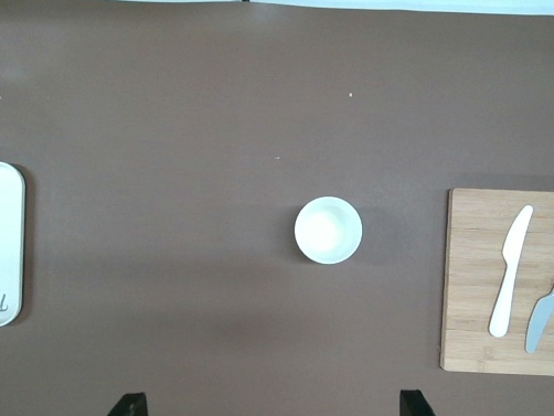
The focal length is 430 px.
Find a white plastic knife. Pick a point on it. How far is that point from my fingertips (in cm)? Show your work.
Where the fingertips would meet: pixel (273, 398), depth ≈ 16.4 cm
White plastic knife: pixel (518, 230), depth ≈ 54.4 cm
Forward = object depth − fingertip depth = 54.4 − 16.4 = 38.0 cm
Right of the fingertips ≈ 28.8 cm
Down from the fingertips ≈ -7.7 cm
Straight-line distance = √(forward² + right² + down²) = √(38.0² + 28.8² + (-7.7)²) = 48.3 cm
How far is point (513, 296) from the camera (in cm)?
54.7
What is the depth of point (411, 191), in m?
0.563
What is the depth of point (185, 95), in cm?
56.6
